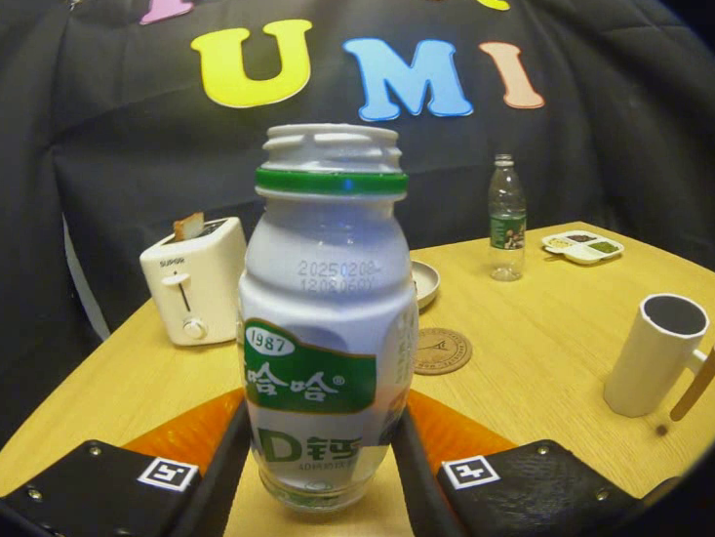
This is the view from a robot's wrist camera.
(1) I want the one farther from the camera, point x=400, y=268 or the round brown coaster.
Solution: the round brown coaster
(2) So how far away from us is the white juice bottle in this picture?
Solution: 7.7 centimetres
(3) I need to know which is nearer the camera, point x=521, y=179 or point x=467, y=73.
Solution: point x=467, y=73
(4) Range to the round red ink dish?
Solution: I don't see any round red ink dish in this image.
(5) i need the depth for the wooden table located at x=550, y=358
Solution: 29.4 centimetres
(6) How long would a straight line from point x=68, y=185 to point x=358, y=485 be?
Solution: 93.0 centimetres
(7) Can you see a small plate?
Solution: yes
